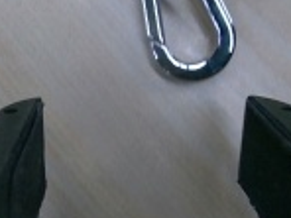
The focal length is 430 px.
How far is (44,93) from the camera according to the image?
0.403 feet

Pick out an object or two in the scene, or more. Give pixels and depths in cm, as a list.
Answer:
- small silver metal carabiner clip [182,2]: 12.6 cm

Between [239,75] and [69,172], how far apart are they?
0.06 metres

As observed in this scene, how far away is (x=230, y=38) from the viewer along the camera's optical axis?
0.409 feet

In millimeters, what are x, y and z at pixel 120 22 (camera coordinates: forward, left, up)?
(124, 7, 25)

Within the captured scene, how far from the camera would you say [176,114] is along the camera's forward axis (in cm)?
12.6

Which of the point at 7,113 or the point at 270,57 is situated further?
the point at 270,57

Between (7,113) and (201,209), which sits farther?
(201,209)

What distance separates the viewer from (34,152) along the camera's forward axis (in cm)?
8.6

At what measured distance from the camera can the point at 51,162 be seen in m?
0.12

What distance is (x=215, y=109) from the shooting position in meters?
0.13

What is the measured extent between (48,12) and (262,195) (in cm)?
7.7

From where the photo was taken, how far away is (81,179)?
12.4cm

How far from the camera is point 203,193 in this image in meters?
0.13

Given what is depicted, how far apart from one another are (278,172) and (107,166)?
5.4 cm

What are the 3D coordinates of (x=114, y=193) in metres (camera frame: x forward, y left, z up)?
(0.124, 0.009, -0.025)

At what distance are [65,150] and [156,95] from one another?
3.1 cm
